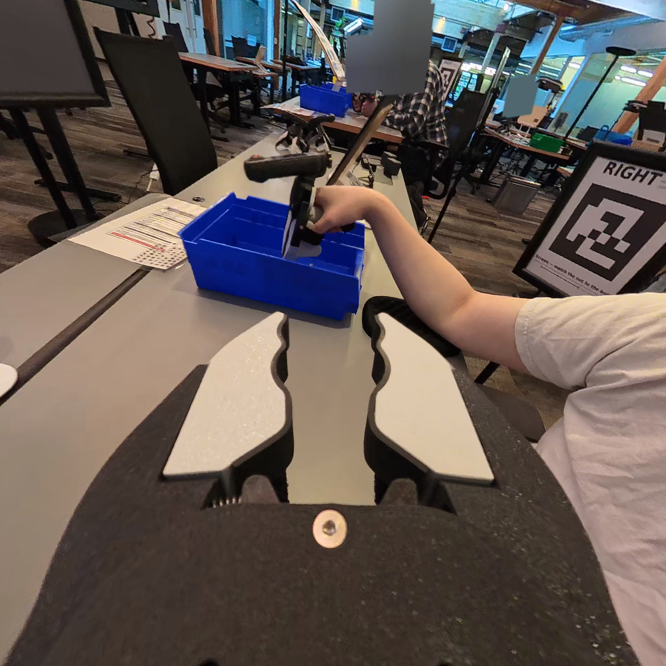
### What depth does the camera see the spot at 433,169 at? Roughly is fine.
191 cm

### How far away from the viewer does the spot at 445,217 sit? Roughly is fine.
317 cm

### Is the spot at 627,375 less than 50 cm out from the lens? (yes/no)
Yes

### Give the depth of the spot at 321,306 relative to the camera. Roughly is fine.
48 cm

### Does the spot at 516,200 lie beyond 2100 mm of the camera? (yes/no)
Yes

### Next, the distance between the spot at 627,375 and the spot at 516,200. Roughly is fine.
441 cm

